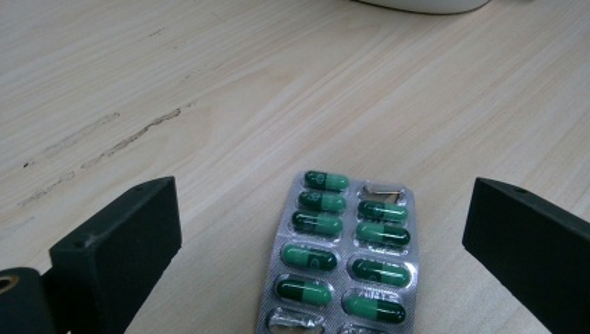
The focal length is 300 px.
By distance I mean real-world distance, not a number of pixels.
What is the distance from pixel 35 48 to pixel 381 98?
0.825 feet

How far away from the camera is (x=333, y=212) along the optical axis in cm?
13.9

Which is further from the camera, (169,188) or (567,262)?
(169,188)

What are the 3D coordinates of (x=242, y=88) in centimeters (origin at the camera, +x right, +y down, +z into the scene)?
(-3.3, -5.0, 18.9)

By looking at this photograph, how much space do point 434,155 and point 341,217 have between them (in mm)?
65

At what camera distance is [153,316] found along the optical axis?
0.414 feet

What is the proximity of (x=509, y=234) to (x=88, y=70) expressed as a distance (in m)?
0.250

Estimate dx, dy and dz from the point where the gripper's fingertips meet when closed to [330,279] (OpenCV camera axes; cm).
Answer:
(0.5, 3.8, 0.8)

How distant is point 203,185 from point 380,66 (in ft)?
0.435

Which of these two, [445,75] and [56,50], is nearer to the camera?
[445,75]

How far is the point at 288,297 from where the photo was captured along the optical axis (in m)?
0.119

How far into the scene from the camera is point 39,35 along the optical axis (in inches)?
9.03

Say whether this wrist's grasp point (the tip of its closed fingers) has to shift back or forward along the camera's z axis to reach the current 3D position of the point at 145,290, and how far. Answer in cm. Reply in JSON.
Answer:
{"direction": "back", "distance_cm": 3.9}

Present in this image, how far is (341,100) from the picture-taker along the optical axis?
0.181 m

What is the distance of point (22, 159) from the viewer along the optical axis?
0.170 metres

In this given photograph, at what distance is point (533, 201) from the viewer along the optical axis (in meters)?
0.075

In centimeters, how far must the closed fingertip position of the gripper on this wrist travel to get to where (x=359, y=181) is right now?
4.4

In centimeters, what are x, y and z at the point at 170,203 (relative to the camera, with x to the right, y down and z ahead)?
(-3.6, 1.1, 8.7)

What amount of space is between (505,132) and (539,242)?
117 mm

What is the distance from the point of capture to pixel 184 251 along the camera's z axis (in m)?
0.140

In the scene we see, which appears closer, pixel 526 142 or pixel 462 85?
pixel 526 142

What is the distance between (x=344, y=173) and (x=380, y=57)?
3.60 inches

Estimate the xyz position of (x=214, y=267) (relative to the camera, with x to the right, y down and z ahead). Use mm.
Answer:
(-36, 45, 135)

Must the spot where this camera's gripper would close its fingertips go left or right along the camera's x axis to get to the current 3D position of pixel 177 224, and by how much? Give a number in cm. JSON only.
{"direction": "left", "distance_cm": 4.5}

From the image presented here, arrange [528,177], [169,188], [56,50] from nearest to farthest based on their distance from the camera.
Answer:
[169,188] → [528,177] → [56,50]

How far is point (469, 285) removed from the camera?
0.415ft

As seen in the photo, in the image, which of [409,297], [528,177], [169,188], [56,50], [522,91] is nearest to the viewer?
[169,188]
